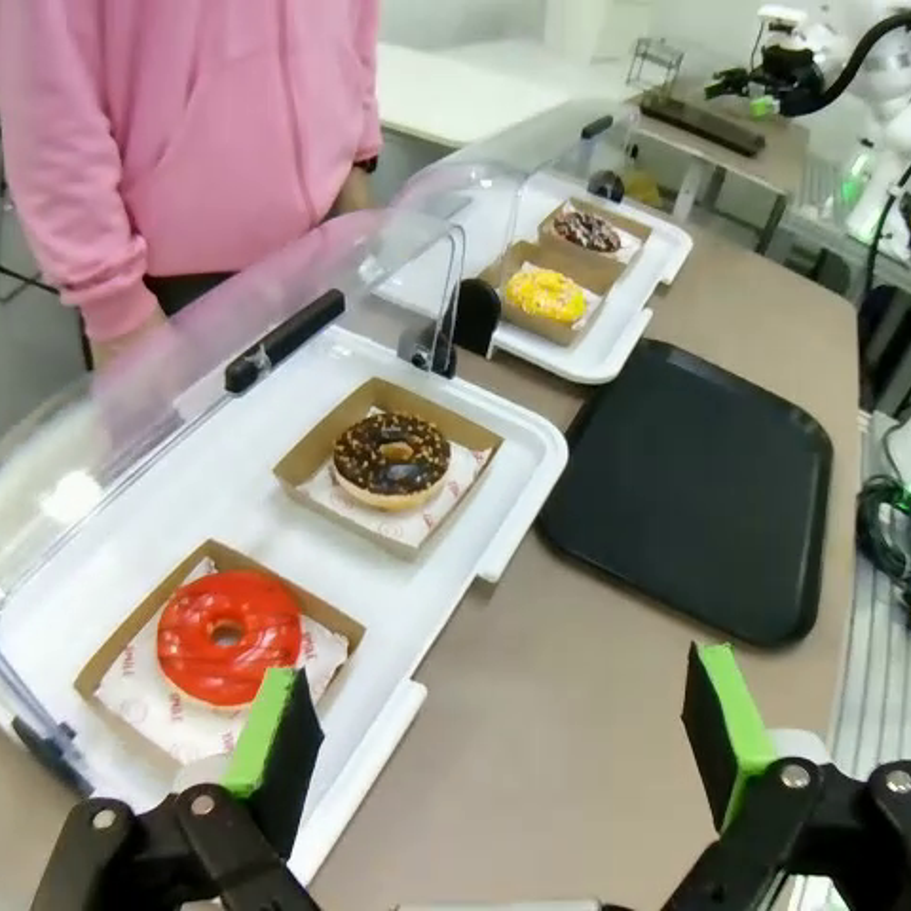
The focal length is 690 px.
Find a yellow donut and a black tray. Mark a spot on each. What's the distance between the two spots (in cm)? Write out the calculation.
Yellow donut: at (543, 293), depth ≈ 74.3 cm
Black tray: at (691, 494), depth ≈ 61.4 cm
Difference across the image ≈ 25.0 cm
Depth difference = 74.3 - 61.4 = 12.9 cm
Straight-line distance = sqrt(difference across the image^2 + depth difference^2) = sqrt(25.0^2 + 12.9^2) = 28.1 cm
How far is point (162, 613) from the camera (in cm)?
41.4
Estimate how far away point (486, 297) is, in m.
0.652
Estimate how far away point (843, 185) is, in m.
1.725
